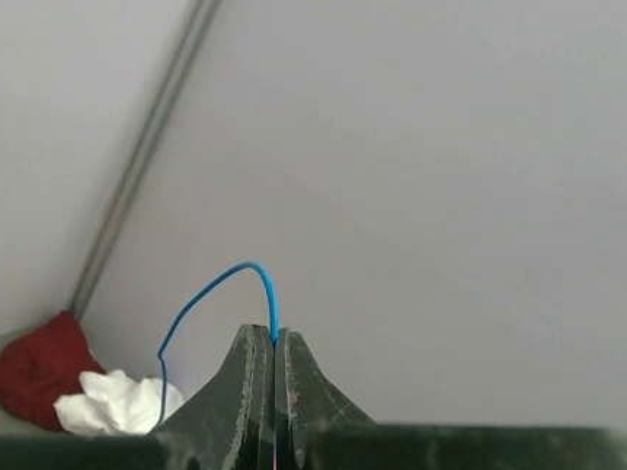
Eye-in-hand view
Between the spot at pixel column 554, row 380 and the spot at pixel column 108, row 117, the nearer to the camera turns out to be the spot at pixel column 554, row 380.
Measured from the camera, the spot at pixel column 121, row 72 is 832 millimeters away.
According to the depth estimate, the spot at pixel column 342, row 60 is 806 millimeters from the camera.
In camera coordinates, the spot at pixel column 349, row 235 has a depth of 820 millimeters.
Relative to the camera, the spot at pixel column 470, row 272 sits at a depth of 753 millimeters.
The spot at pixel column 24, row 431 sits 802 millimeters from the camera.
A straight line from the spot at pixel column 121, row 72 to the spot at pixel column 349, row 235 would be 408 millimeters long.
